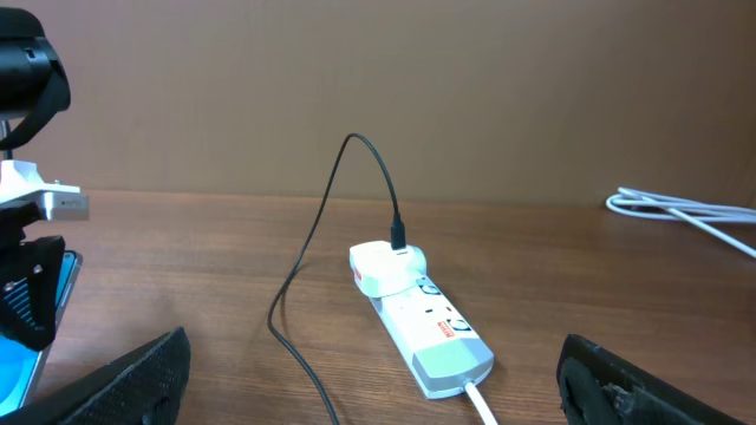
By how much, and which way, is the phone seen at column 21, row 360 off to the side of the gripper? Measure in inches.

9.7 left

Robot self-check: advance 9.2 inches in gripper direction; still short of the phone seen at column 21, row 360? Write 1 for yes and 0 for no.

0

In the gripper's camera frame: up or down to point at the phone seen at column 21, row 360?

down

